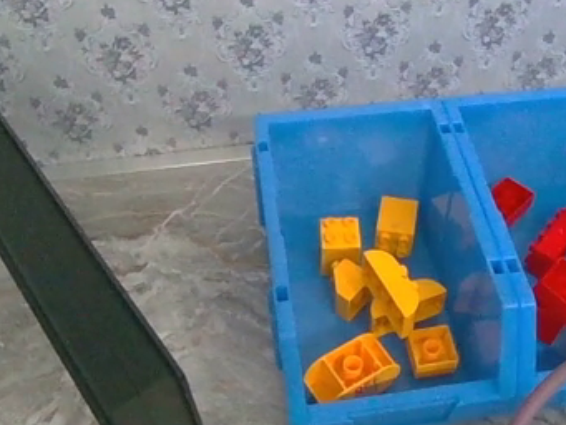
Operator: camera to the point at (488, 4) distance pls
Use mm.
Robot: 601 mm
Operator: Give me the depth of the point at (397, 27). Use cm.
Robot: 61.0 cm
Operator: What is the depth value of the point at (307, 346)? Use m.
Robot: 0.508 m
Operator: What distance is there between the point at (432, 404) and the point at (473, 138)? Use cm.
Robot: 23.8 cm
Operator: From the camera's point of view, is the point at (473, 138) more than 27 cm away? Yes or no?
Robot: yes
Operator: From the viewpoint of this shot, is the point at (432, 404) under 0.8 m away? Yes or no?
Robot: yes
